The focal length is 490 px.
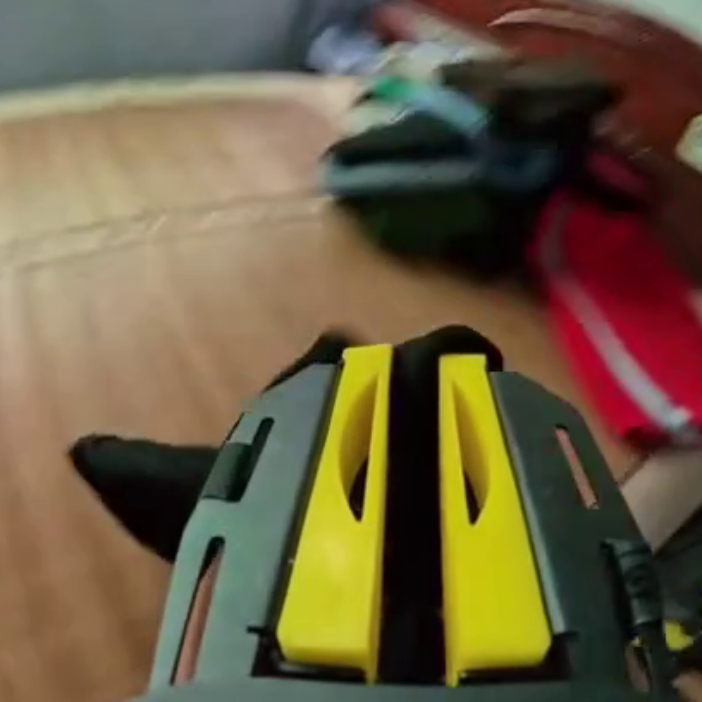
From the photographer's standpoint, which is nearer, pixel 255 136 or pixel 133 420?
pixel 133 420

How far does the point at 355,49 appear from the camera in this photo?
2.18m

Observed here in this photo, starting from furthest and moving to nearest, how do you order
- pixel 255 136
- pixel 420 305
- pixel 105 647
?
pixel 255 136, pixel 420 305, pixel 105 647

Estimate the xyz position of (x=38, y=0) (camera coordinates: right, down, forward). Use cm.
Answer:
(-139.9, -149.1, 155.0)

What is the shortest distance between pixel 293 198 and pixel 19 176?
0.67 m

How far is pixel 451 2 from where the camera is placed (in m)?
1.80

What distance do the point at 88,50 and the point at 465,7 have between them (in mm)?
1696

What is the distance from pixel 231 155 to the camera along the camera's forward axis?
1.23 meters

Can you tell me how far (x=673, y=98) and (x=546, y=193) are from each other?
2.112 feet

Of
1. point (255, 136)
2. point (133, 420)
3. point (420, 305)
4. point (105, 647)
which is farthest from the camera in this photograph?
point (255, 136)

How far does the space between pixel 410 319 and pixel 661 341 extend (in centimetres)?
54.7

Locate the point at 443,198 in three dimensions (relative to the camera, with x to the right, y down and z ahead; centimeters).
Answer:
(19.4, -33.0, 101.0)

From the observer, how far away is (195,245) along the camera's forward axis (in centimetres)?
90.9

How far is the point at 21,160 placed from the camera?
1019mm

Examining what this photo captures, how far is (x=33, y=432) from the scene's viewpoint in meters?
0.56

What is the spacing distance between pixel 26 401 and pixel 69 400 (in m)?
0.06

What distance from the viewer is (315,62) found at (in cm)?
221.5

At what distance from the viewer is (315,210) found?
43.64 inches

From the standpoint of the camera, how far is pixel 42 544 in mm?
463

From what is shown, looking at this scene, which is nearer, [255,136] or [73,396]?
[73,396]

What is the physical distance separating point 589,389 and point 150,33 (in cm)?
239.7

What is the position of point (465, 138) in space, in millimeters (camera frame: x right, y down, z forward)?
(231, -446, 944)

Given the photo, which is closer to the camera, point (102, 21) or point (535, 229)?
point (535, 229)
